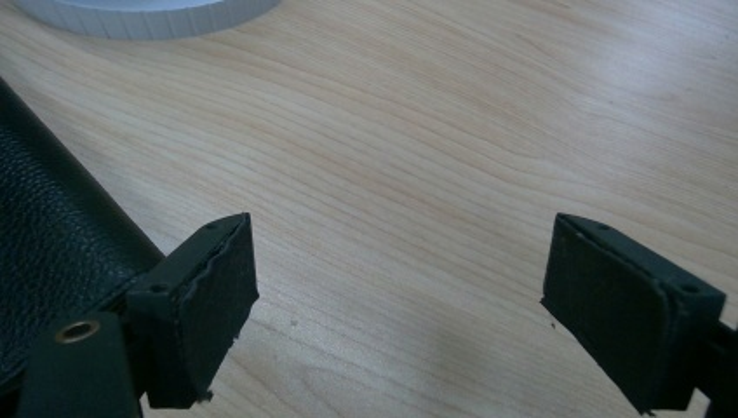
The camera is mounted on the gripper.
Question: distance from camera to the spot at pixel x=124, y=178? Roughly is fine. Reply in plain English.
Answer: In this image, the depth of the spot at pixel x=124, y=178 is roughly 6 inches.

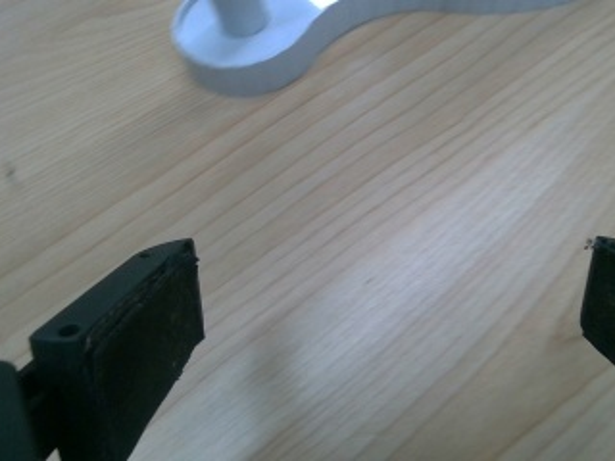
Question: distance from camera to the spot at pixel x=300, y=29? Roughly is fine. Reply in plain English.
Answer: In this image, the depth of the spot at pixel x=300, y=29 is roughly 6 inches.

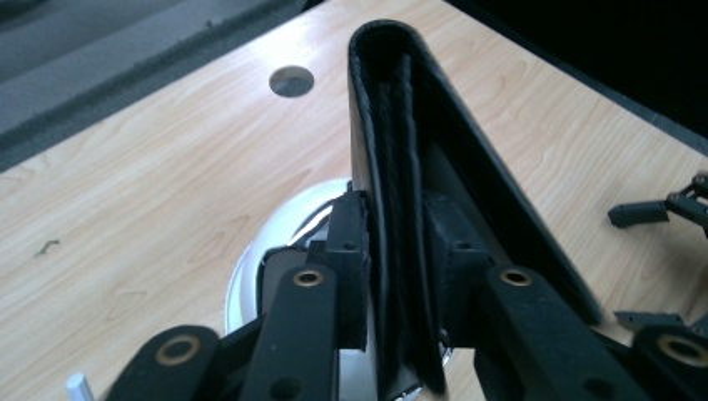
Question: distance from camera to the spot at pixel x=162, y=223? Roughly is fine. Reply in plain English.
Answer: In this image, the depth of the spot at pixel x=162, y=223 is roughly 12 inches.

